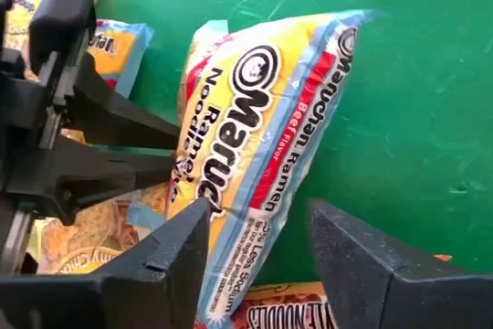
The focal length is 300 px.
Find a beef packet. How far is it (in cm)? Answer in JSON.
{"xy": [263, 79], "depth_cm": 10.8}
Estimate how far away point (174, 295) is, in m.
0.06
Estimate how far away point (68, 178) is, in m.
0.15
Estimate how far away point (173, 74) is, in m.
0.23
